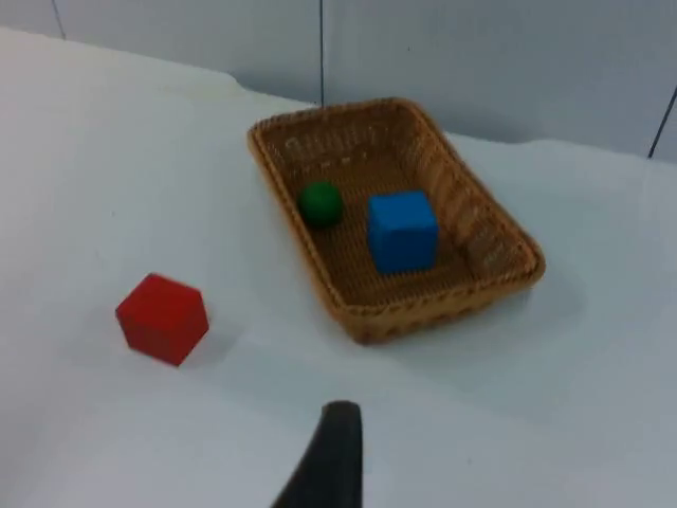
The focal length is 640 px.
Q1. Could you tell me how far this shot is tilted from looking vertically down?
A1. 46 deg.

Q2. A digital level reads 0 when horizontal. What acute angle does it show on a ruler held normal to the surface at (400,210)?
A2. 89 deg.

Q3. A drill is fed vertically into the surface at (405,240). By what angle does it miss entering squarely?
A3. 89 deg.

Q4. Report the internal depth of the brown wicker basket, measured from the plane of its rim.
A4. 55 millimetres.

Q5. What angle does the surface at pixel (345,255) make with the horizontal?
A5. 0 deg.

